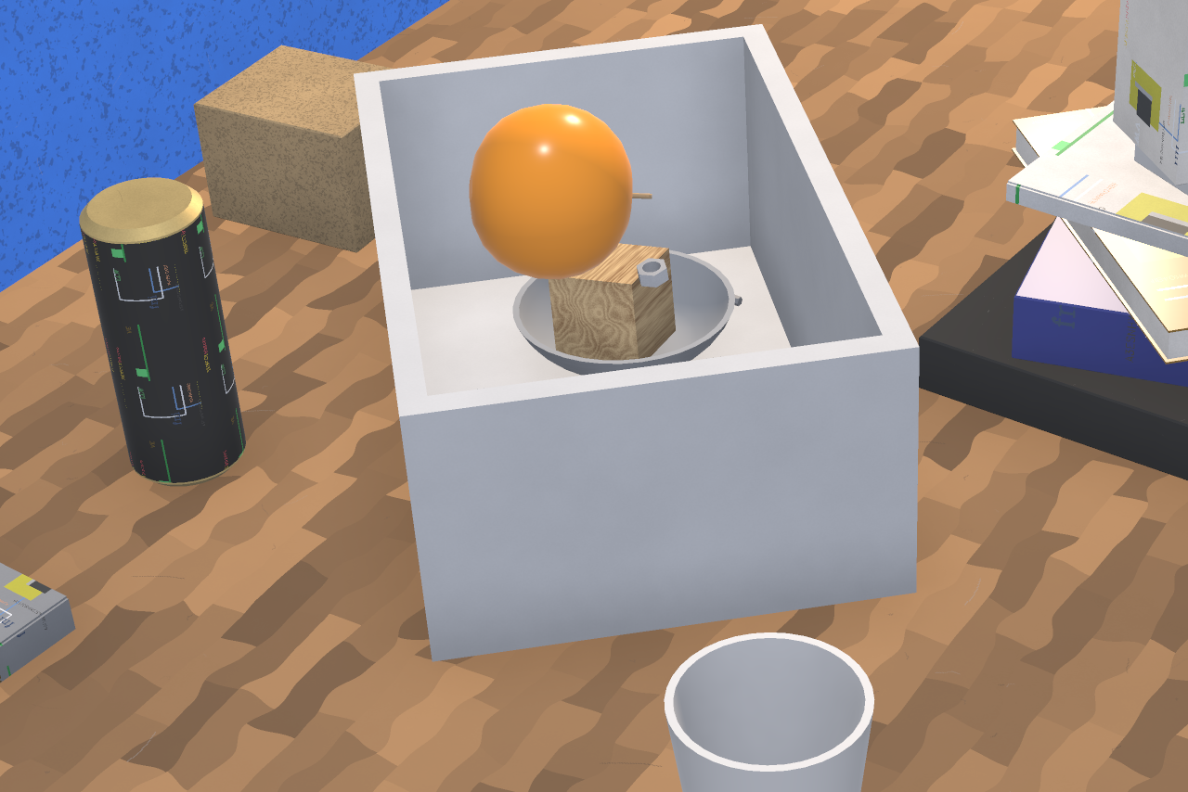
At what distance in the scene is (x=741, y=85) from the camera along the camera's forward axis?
1.16 m

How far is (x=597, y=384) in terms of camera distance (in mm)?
898

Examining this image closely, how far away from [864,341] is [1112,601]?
0.16m

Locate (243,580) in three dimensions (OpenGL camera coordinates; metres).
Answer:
(-0.149, -0.078, -1.008)

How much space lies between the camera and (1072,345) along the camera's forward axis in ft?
3.42

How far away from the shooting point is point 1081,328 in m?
1.04

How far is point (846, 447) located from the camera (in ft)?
3.04

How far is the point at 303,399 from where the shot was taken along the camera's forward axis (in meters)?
1.12

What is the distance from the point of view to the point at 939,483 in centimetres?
103.3

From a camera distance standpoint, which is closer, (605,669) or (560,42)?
(605,669)

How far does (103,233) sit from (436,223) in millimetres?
220

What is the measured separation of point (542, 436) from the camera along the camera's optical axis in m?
0.90

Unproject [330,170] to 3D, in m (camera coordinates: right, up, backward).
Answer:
(-0.135, 0.116, -1.211)

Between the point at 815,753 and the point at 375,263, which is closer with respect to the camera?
the point at 815,753

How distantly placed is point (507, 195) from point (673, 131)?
151 mm

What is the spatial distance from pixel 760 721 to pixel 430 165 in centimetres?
42.1

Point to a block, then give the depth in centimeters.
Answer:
(613,308), 108.5 centimeters

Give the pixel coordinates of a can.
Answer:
(163, 329)
